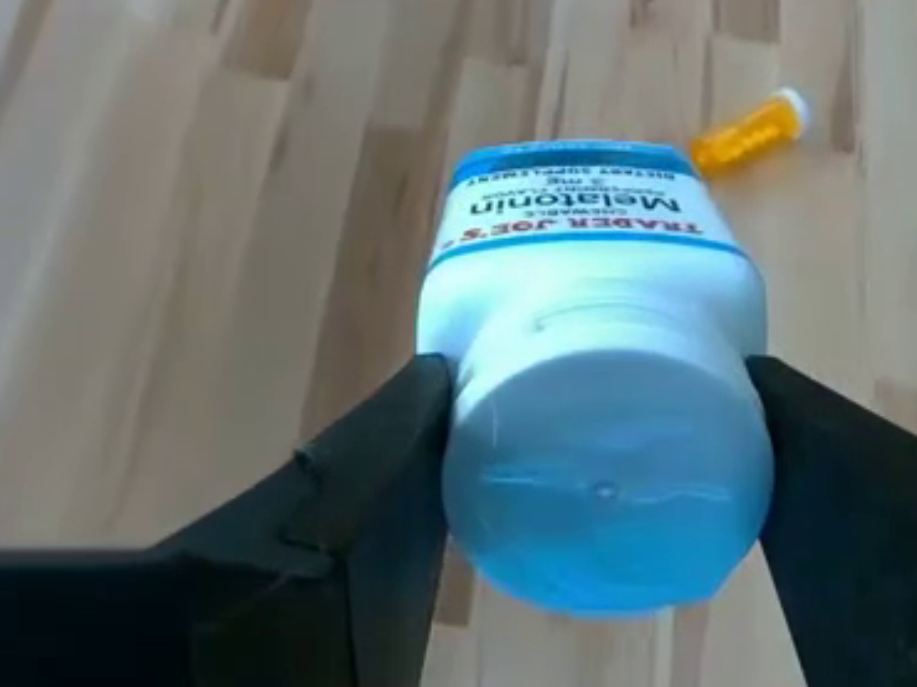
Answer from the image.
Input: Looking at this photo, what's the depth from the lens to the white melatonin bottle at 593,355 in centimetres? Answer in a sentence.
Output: In camera coordinates, the white melatonin bottle at 593,355 has a depth of 8.6 cm.
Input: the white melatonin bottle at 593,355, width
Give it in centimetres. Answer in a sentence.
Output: The true width of the white melatonin bottle at 593,355 is 3.4 cm.
